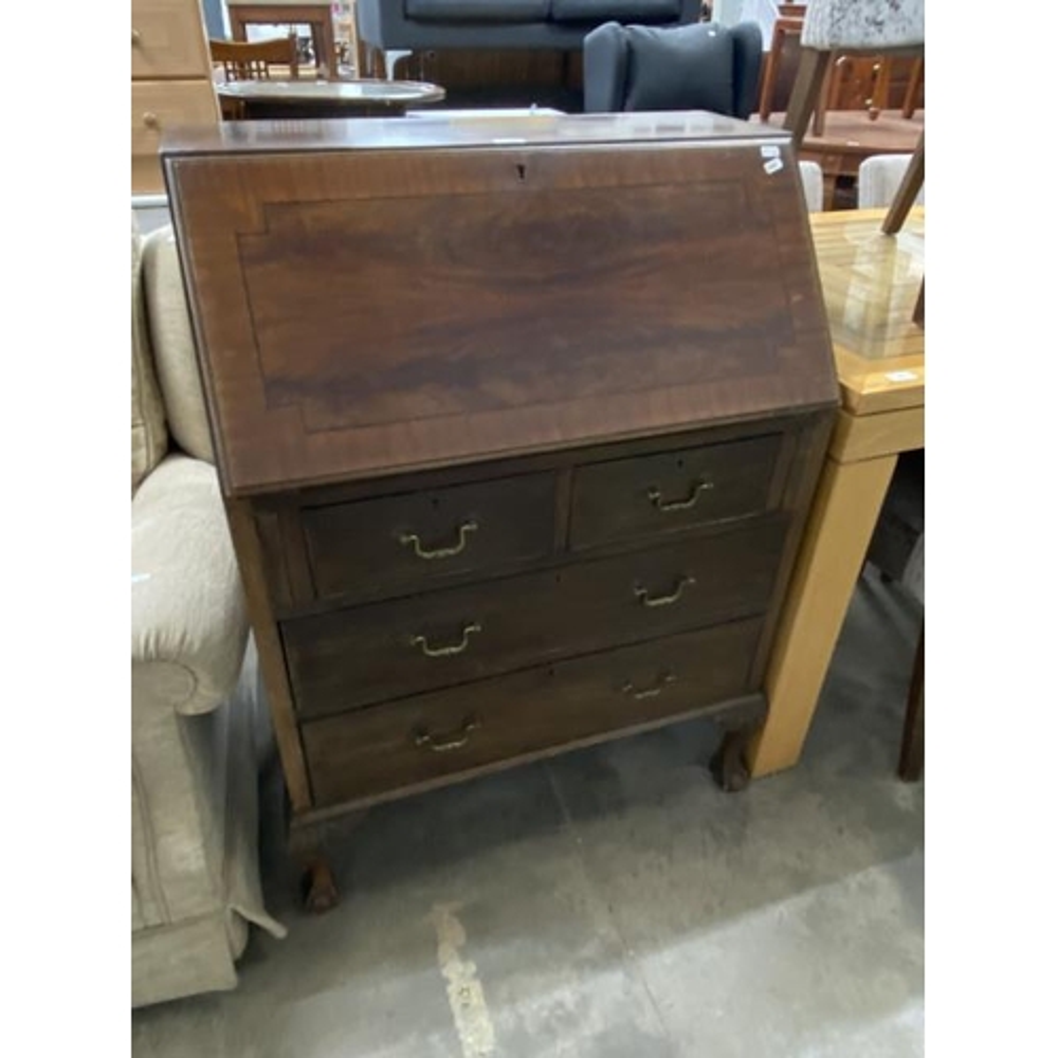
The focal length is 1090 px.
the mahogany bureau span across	0.76 m.
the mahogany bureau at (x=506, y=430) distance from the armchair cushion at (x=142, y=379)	0.57 m.
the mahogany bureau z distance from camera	1.21 m.
